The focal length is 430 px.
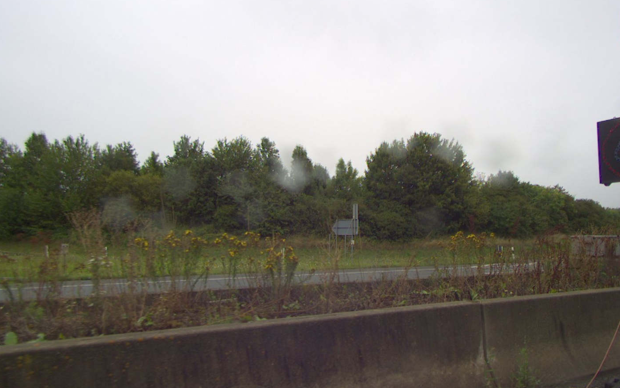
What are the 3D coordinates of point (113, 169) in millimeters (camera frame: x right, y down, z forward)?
(-21717, -2592, 48010)

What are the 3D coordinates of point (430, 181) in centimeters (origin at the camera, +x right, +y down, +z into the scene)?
(1299, -127, 4721)

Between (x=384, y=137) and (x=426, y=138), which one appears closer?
(x=426, y=138)

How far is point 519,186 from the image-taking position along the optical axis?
170 ft

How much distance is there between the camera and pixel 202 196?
46888 mm

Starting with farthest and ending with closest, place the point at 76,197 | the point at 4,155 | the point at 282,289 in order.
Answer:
the point at 4,155
the point at 76,197
the point at 282,289

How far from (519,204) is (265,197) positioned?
1102 inches

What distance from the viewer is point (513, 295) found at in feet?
13.8

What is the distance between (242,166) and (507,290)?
1991 inches

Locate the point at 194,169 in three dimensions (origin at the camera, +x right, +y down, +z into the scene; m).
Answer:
(-12.58, -2.59, 47.54)

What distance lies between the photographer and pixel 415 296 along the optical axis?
5112 mm

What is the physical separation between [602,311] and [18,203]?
54231 millimetres

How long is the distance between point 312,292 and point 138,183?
151ft

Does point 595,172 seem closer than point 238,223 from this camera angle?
Yes

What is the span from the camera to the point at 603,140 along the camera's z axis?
816cm

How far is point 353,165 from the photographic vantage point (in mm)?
54666

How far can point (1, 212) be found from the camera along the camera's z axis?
4496cm

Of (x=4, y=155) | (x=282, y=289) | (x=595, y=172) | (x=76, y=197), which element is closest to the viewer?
(x=282, y=289)

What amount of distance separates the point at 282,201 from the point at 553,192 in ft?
106

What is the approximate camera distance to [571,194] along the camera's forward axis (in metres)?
56.1

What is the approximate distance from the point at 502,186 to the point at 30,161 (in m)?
55.2

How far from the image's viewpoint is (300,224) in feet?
148

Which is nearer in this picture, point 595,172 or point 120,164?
point 595,172
